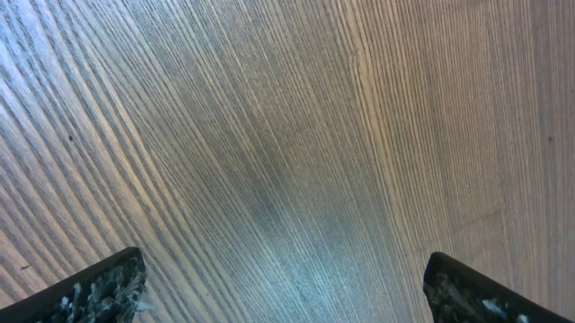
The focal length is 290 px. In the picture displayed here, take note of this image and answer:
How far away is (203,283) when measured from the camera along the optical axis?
0.19 meters

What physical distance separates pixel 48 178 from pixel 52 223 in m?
0.03

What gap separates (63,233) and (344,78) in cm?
17.8

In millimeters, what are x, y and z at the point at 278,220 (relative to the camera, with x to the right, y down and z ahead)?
(-6, 37, 188)

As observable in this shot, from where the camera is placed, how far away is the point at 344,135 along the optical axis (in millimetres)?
182

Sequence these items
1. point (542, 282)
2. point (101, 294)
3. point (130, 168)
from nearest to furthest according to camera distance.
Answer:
point (101, 294)
point (130, 168)
point (542, 282)

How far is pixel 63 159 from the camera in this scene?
14.4cm

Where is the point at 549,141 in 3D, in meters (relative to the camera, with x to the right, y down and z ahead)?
(0.213, -0.017, 0.235)

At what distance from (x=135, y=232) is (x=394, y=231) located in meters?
0.18

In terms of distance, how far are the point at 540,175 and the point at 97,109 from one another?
326 millimetres

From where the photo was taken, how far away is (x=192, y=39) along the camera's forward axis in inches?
5.65

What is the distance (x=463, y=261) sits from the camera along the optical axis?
0.25m

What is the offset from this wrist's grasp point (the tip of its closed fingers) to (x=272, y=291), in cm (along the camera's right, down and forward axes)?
(-1.0, 5.7, 10.8)

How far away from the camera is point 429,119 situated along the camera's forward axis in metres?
0.20

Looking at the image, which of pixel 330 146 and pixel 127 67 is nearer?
pixel 127 67

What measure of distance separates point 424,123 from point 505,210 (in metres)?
0.12

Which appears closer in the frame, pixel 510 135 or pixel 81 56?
pixel 81 56

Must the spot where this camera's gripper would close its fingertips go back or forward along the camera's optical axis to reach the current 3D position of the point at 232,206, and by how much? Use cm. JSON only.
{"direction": "forward", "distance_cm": 8.1}

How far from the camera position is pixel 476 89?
0.654 feet

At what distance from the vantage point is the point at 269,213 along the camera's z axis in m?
0.18

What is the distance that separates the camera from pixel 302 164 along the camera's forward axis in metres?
0.18

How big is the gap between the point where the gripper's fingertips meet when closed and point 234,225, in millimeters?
91

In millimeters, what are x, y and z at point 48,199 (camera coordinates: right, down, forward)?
(-123, 19, 148)

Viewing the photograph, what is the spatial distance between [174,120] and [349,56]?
0.10 meters

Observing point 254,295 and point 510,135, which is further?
point 510,135

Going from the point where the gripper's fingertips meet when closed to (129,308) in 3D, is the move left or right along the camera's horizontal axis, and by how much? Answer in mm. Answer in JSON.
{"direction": "left", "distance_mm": 46}

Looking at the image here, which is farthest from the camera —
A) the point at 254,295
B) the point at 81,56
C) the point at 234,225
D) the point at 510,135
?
the point at 510,135
